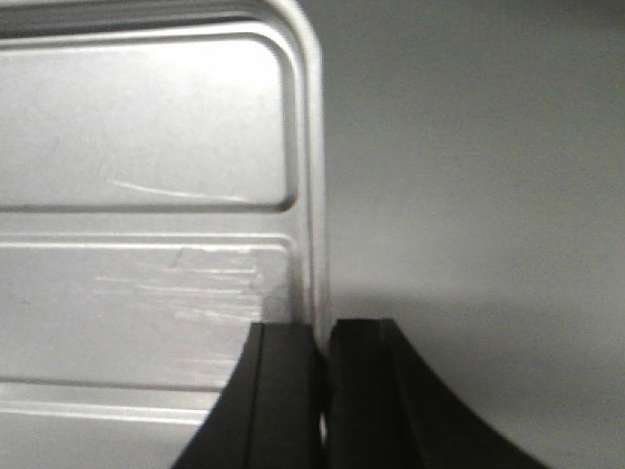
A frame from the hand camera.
1. What is the distance between the camera and the tray near (128,183)?
12.4 cm
2. Can you tell how far the point at (138,396) is from the camera?
14.0 cm
3. Quick one: depth of the point at (304,295)?
12.1 cm
4. How far away does the point at (100,108) sit from the point where this was shot?
12.3 cm
5. How far away from the viewer does the point at (128,107) sit?
12.1 cm
